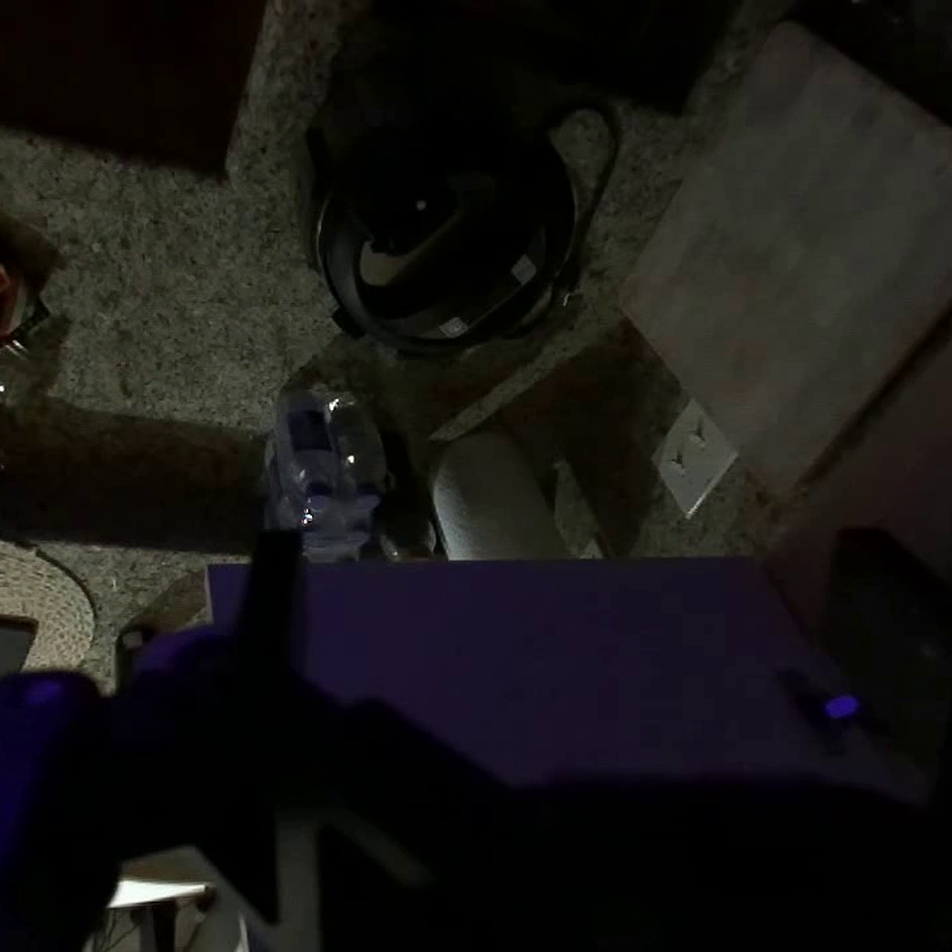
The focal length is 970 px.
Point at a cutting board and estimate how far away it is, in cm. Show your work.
Pixel: (846, 209)
Opposite edges: (703, 405), (911, 102)
Apparent size = √((911 − 703)² + (405 − 102)²) = 368 px
Actual size ≈ 36.4 cm
Distance from the camera = focal length × actual size ÷ apparent size = 970 × 36.4 ÷ 368 = 95.9 cm
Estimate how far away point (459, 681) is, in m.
0.566
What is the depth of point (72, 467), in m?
1.263
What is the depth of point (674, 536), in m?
1.249
